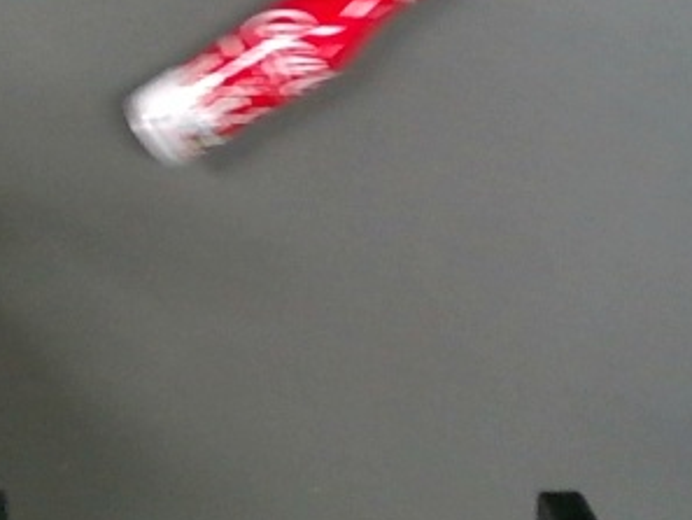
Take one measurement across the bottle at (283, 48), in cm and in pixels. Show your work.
Actual size ≈ 5.3 cm
Opposite edges: (262, 13), (309, 91)
Apparent size = √((309 - 262)² + (91 - 13)²) = 91 px
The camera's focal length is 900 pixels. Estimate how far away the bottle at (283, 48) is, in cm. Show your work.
Distance = focal length · actual size / apparent size = 900 · 5.3 / 91 = 52.4 cm
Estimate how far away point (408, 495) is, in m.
0.634
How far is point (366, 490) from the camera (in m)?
0.634
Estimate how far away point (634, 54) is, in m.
0.544
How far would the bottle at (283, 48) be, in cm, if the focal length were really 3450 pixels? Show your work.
Distance = focal length · actual size / apparent size = 3450 · 5.3 / 91 = 200.9 cm
